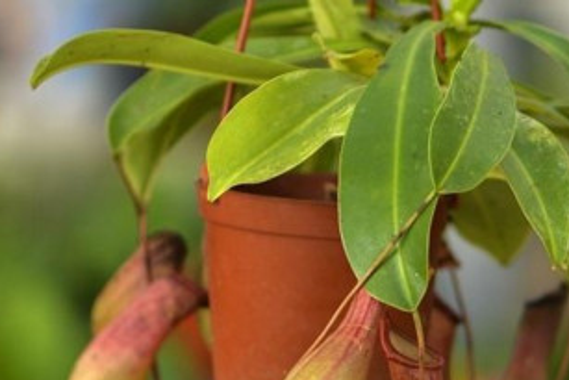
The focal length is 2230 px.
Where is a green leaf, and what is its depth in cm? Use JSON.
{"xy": [391, 171], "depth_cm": 92.3}
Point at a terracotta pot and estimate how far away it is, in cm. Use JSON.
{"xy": [278, 286], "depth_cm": 101.4}
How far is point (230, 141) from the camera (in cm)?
95.3
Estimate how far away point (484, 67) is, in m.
0.96
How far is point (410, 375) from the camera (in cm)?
94.5
